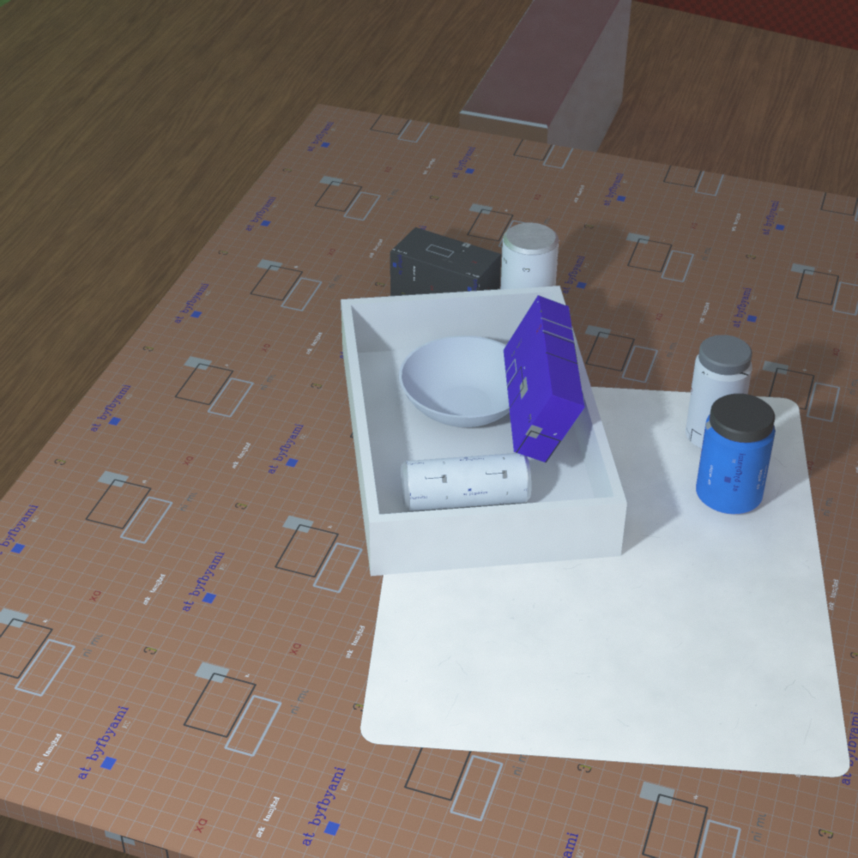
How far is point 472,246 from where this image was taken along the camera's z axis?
6.394 feet

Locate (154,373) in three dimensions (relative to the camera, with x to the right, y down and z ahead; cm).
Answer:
(-32.4, -6.5, 187.5)

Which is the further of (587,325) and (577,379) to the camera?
(587,325)

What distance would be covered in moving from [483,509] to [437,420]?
8.18 inches

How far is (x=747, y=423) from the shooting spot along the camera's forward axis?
5.349 ft

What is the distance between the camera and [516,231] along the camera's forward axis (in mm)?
1890

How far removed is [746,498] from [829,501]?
103mm

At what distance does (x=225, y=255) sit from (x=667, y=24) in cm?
227.8

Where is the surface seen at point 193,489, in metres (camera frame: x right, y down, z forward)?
(-0.255, 0.066, 1.721)

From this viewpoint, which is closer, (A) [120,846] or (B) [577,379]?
(A) [120,846]

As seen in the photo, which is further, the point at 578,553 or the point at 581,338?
the point at 581,338

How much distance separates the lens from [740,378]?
1705 millimetres

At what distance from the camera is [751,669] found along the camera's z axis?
1.53 meters

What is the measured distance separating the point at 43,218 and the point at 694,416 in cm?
195.4

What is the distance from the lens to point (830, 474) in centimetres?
174.6

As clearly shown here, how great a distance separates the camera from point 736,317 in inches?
77.48

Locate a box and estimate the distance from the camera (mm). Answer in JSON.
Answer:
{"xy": [542, 379], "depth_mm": 1667}

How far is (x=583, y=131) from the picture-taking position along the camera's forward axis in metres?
3.33
